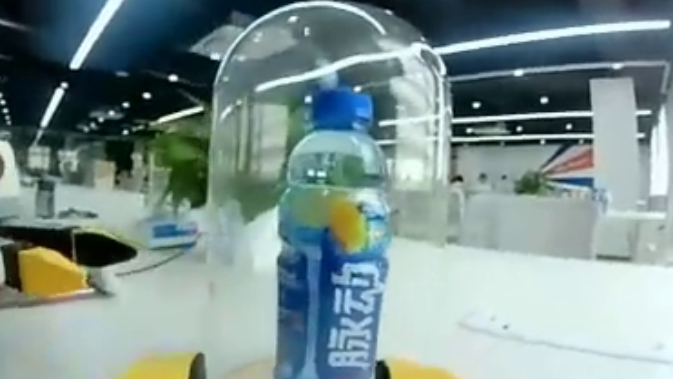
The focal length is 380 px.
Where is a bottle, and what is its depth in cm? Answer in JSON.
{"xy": [334, 204], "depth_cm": 20.9}
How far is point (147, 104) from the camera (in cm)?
488.9
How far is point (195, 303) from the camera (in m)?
0.479
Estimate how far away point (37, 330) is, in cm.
30.8
